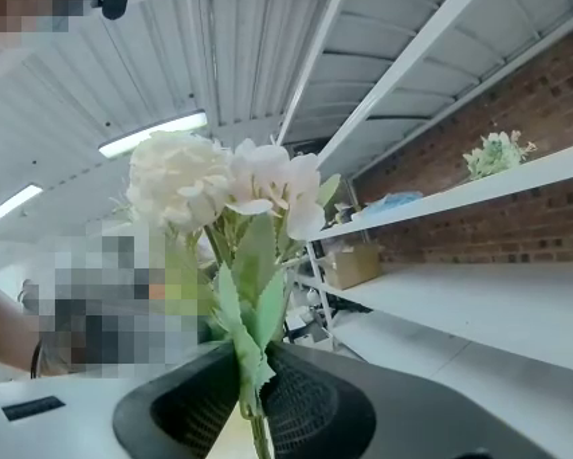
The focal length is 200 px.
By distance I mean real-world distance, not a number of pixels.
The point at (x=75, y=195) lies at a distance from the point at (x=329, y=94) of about 4.10 metres.
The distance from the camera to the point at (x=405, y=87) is 0.67 metres.
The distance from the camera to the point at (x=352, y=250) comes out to 1.30 metres.
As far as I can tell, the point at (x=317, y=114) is 1.42 metres from the camera.
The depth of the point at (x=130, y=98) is 1.52 metres.
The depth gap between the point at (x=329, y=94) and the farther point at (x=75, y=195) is 1.21 metres.
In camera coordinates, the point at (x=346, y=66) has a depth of 0.99 metres.
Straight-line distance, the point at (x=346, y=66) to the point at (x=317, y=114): 0.46 metres.
